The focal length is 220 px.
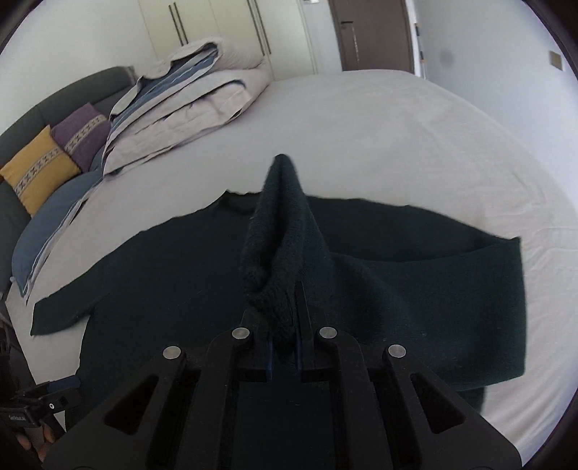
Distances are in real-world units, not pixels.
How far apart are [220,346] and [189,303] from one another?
180mm

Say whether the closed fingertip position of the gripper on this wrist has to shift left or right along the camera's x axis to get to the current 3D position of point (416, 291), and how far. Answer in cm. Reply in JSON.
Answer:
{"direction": "right", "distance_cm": 12.5}

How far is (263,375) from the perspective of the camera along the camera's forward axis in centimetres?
6.5

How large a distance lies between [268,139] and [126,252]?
0.389 m

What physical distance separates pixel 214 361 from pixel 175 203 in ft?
1.356

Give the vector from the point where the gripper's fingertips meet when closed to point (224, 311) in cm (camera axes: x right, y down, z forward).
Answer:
(-6.0, 3.9, 8.2)

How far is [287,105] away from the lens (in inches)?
25.77

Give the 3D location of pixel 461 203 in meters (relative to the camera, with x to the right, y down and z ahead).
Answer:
(0.261, -0.049, 0.249)

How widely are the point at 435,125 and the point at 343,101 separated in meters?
0.314

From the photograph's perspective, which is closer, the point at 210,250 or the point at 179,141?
the point at 210,250

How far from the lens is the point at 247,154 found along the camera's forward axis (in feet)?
1.526

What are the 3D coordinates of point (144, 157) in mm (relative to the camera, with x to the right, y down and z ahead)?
(-462, -266, 610)

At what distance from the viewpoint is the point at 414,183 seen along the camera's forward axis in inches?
11.75

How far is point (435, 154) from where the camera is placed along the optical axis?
333 millimetres

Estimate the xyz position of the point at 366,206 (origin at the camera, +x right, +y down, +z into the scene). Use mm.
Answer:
(107, -39, 272)

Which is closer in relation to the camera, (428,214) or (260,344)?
(260,344)

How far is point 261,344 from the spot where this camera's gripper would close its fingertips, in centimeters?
5.4

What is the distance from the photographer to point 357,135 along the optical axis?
431 mm

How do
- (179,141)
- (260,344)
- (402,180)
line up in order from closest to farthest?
1. (260,344)
2. (402,180)
3. (179,141)

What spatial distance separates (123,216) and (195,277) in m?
0.369

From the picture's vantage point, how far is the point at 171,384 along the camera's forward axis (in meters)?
0.050

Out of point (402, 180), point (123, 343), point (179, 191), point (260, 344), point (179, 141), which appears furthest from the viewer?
point (179, 141)

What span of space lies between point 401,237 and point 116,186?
0.829 metres

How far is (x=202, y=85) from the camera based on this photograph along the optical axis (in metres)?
0.519

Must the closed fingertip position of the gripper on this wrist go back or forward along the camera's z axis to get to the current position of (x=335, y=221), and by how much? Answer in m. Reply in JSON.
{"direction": "forward", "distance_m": 0.130}

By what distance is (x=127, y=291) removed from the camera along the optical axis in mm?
254

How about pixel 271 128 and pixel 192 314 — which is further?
pixel 271 128
